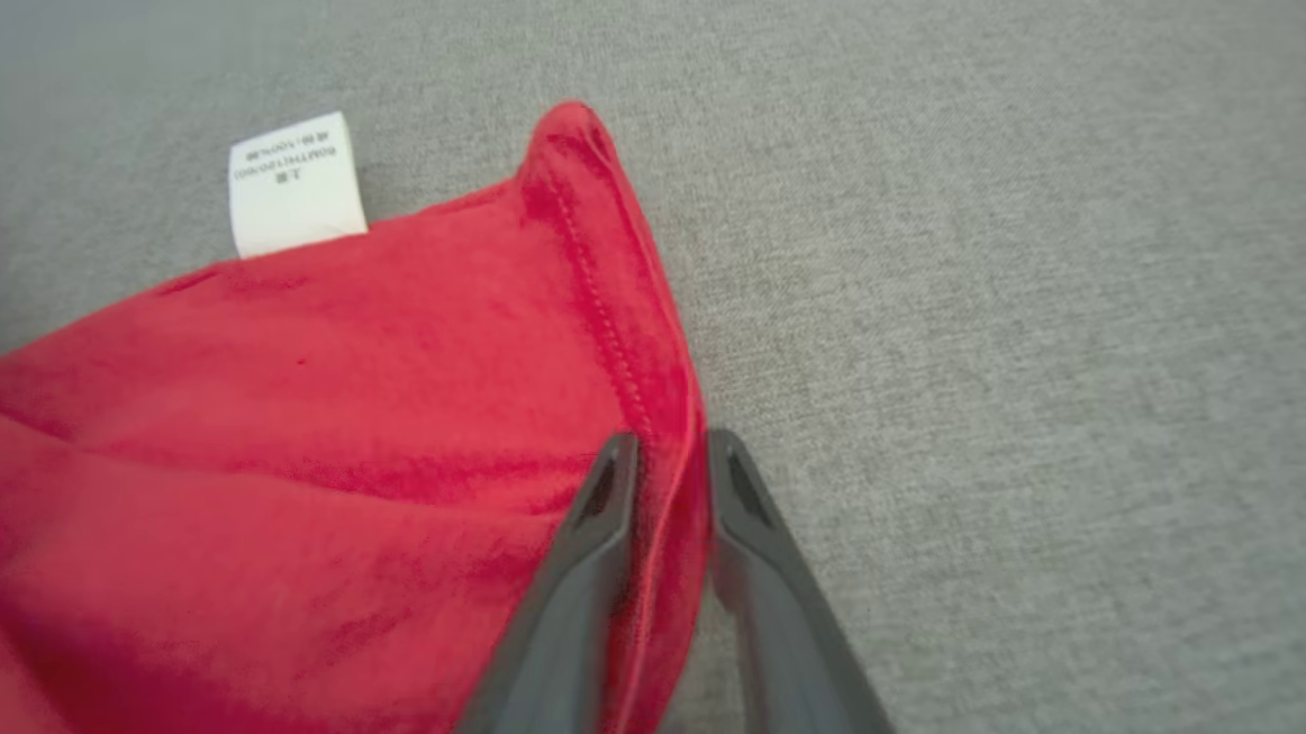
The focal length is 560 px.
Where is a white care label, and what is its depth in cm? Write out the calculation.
Location: (296, 181)
Endpoints: (230, 198), (356, 170)
Size in pixels = sqrt((356 - 230)^2 + (198 - 170)^2) = 129 px
Real size ≈ 2.8 cm
Depth = focal length * real size / size in pixels = 560 * 2.8 / 129 = 12.2 cm
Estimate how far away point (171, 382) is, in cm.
10.6
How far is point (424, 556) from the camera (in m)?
0.088
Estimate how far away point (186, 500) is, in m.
0.093
